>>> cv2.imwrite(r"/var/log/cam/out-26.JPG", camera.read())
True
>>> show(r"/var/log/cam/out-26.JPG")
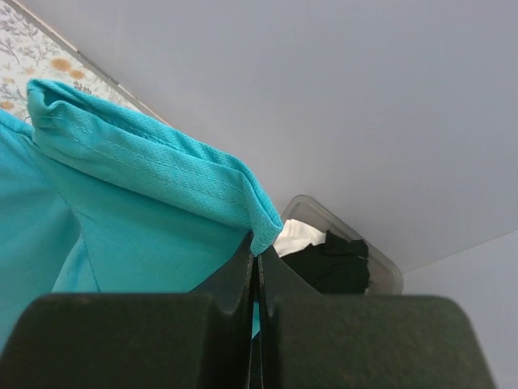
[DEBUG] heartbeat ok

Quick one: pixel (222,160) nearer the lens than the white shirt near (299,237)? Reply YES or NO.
YES.

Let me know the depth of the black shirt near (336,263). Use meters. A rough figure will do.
0.62

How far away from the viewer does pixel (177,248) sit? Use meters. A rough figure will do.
0.16

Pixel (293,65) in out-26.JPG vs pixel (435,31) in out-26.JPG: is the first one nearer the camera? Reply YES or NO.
NO.

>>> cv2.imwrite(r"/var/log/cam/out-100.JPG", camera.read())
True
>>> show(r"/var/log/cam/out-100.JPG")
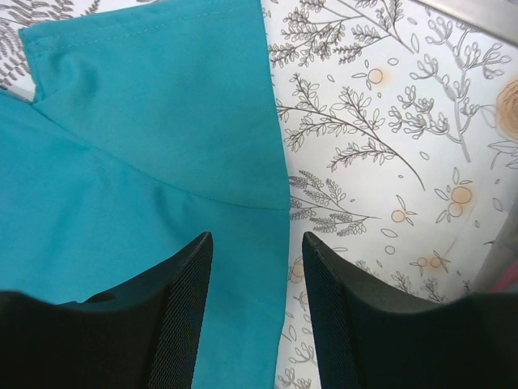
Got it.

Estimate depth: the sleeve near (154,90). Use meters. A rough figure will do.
0.20

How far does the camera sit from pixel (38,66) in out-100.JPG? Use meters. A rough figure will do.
0.20

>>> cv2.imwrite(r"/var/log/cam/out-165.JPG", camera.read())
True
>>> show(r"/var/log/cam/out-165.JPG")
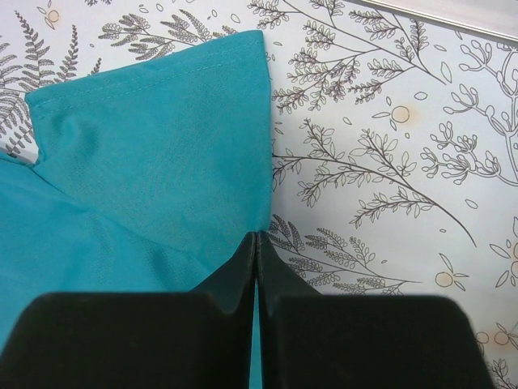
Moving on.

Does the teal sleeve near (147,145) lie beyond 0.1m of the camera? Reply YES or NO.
YES.

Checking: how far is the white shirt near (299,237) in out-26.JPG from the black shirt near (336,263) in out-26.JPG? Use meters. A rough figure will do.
0.11

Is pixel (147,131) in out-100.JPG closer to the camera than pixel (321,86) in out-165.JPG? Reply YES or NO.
NO.

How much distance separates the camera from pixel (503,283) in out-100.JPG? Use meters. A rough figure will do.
0.19

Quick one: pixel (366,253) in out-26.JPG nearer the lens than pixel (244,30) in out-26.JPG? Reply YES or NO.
NO.

